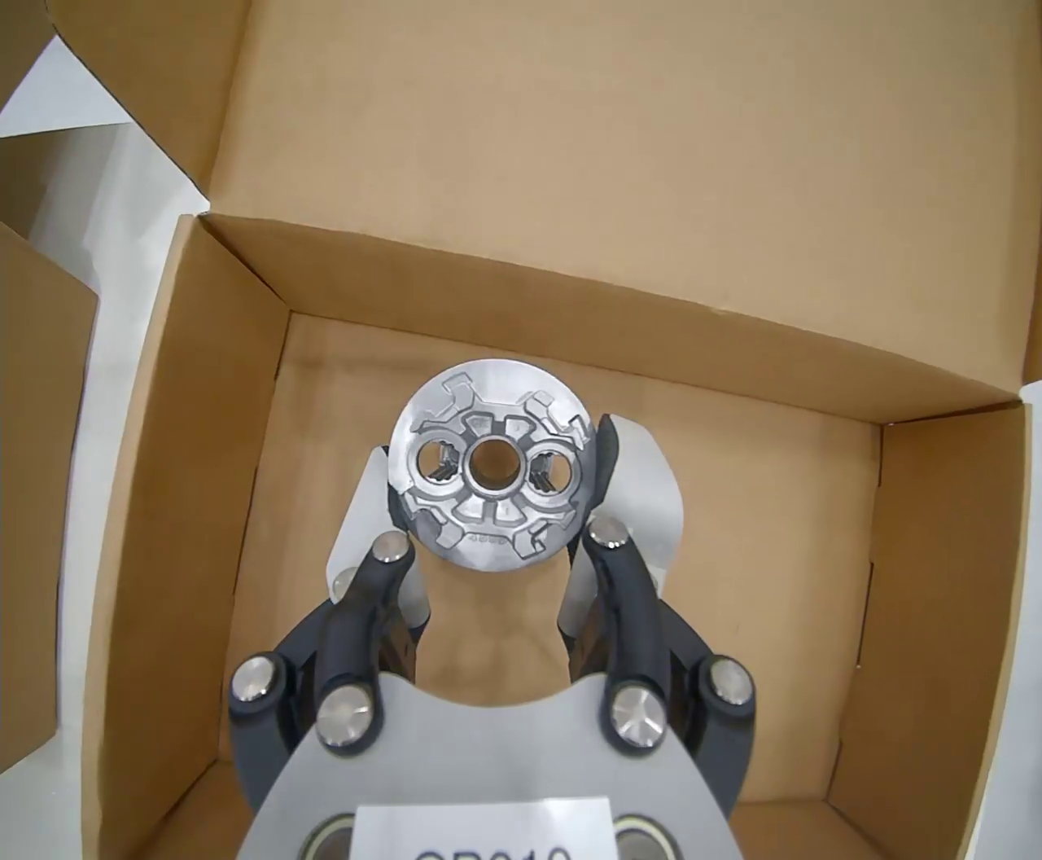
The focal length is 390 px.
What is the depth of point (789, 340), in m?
0.139
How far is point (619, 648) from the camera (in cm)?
6.5
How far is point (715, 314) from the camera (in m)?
0.131
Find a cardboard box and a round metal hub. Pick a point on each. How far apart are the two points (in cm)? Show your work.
Cardboard box: pixel (765, 231), depth ≈ 13.1 cm
Round metal hub: pixel (479, 419), depth ≈ 11.2 cm
Difference across the image ≈ 11.8 cm
Depth difference = 13.1 - 11.2 = 1.9 cm
Distance = √(difference across the image² + depth difference²) = √(11.8² + 1.9²) = 12.0 cm
